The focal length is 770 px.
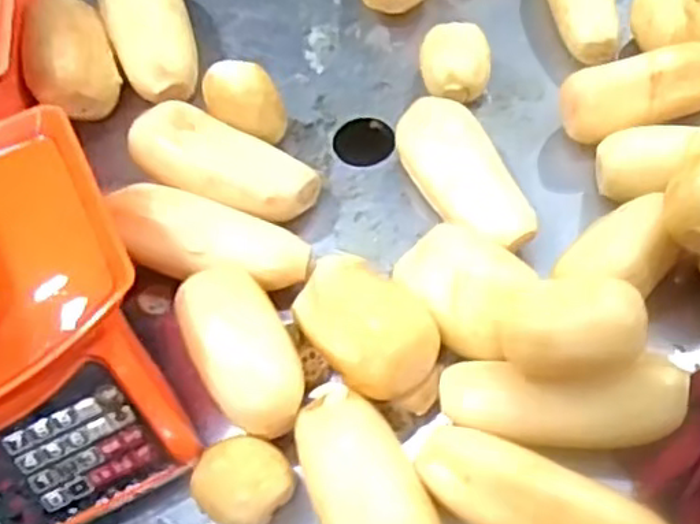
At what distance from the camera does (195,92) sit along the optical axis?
2.617 ft

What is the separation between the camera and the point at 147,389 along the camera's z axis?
59.4 cm

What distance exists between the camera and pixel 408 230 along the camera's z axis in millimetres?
703

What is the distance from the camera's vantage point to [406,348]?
0.57 metres

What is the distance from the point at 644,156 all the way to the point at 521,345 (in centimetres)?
22.9

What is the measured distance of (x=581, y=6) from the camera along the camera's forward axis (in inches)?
29.96

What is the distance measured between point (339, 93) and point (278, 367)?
32.6 cm

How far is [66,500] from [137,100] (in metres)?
0.41

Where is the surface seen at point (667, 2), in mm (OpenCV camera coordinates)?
(306, -250, 726)

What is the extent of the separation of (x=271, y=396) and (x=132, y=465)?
113mm

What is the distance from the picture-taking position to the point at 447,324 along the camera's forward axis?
58.8 cm

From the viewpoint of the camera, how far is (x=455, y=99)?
2.460ft

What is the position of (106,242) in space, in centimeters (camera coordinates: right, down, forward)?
(-16.3, -0.9, 59.8)

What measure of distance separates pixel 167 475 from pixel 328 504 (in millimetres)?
141

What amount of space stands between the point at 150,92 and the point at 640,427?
21.51 inches

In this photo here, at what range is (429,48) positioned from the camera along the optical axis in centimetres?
76.5

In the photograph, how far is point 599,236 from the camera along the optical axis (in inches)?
23.10

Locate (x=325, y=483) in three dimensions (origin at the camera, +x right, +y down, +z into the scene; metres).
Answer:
(-0.015, 0.154, 0.536)
